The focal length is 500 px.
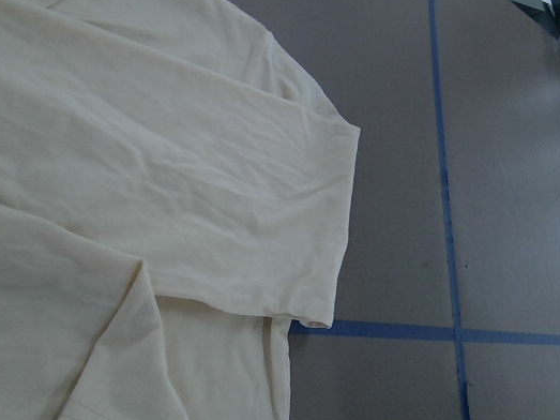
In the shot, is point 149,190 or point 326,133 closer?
point 149,190

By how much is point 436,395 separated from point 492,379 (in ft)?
0.254

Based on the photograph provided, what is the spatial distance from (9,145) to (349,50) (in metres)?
0.264

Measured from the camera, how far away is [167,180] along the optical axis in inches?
10.05

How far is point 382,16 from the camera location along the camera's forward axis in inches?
16.93

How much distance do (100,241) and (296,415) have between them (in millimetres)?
145

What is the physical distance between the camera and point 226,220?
27.2 cm

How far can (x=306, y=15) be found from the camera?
0.366m

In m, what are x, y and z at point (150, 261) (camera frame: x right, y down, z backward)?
(-0.062, 0.025, -0.235)

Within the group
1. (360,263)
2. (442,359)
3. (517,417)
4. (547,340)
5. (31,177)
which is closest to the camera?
(31,177)

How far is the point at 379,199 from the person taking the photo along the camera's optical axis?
1.212ft

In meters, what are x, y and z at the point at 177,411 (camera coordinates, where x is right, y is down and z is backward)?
(-0.046, 0.090, -0.220)

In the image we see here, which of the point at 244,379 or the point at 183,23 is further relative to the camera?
the point at 183,23

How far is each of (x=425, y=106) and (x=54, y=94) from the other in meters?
0.315

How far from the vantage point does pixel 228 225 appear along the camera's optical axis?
272 mm

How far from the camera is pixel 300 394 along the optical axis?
28.1 cm

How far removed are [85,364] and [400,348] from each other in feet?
0.712

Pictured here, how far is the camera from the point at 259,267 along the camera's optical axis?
27.3cm

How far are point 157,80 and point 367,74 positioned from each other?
190mm

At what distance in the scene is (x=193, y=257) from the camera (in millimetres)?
251

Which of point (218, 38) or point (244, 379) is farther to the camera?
point (218, 38)

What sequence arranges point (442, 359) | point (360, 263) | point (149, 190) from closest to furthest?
point (149, 190) → point (360, 263) → point (442, 359)

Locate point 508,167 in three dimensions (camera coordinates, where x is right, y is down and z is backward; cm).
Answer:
(23.0, -4.3, -51.2)
